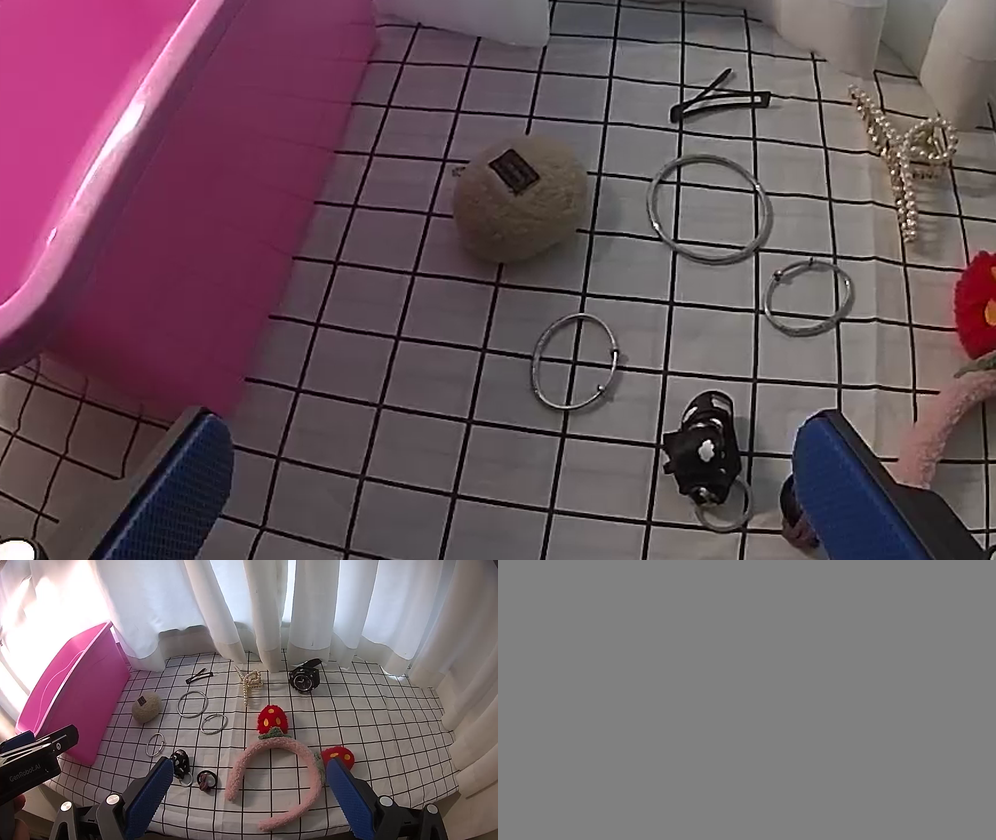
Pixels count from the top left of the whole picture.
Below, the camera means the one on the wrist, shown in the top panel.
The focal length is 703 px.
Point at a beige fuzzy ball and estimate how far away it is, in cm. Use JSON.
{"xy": [519, 201], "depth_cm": 36.2}
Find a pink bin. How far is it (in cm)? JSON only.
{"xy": [79, 127], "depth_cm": 43.8}
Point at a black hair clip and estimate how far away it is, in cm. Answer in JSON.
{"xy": [720, 103], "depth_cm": 43.2}
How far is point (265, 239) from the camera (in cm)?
35.1
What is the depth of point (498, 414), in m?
0.342
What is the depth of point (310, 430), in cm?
34.3
